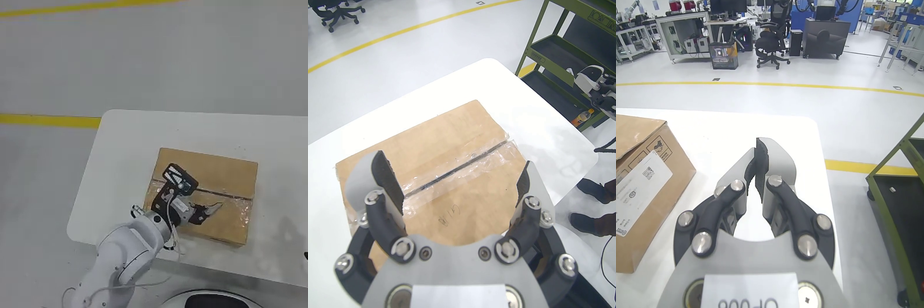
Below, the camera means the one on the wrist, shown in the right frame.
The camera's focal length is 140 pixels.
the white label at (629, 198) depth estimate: 0.196 m.
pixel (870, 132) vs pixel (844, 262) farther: Pixel (870, 132).
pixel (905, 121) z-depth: 1.567 m.
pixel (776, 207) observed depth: 0.084 m.
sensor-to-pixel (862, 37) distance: 4.618 m.
